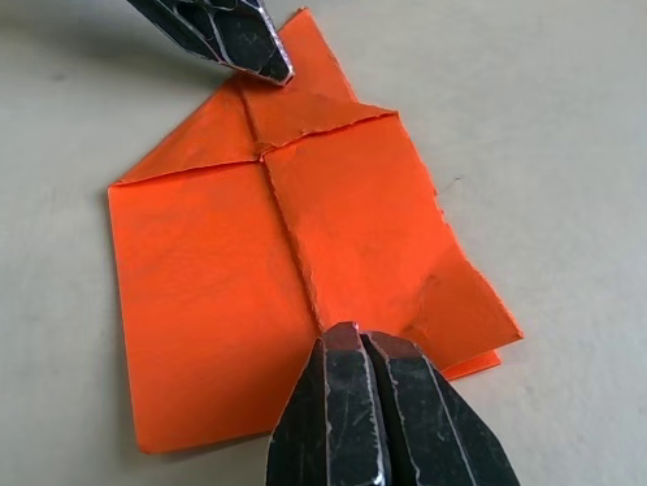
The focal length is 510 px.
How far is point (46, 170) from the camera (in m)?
0.146
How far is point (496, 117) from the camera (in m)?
0.156
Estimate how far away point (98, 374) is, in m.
0.112
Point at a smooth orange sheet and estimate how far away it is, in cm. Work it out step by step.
Location: (282, 220)
Edges: (126, 342), (426, 171)
Size in pixels = sqrt((426 - 126)^2 + (342 - 171)^2) = 345 px
True size ≈ 8.7 cm
Distance = focal length * true size / size in pixels = 510 * 8.7 / 345 = 12.9 cm
